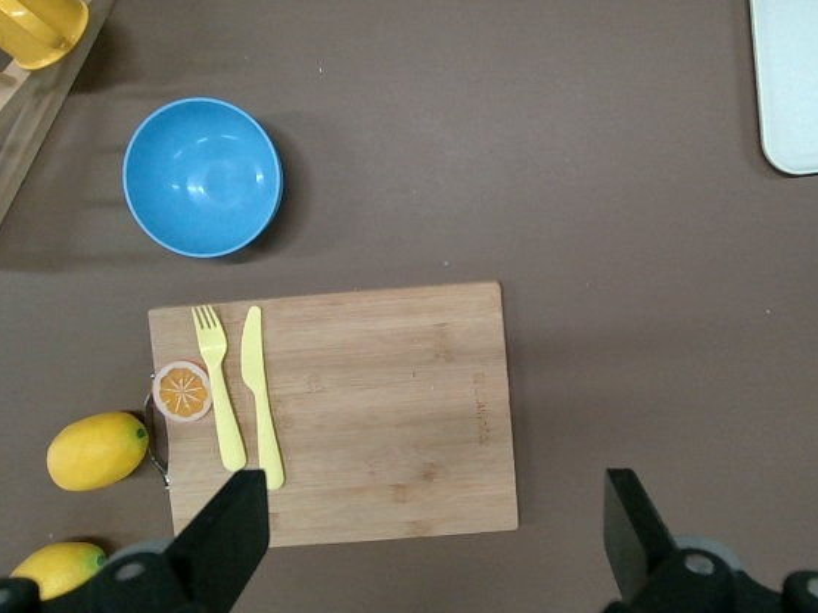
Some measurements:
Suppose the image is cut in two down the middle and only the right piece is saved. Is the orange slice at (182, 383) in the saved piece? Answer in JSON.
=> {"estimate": "no"}
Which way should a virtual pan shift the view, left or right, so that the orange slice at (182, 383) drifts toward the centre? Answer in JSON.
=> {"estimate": "left"}
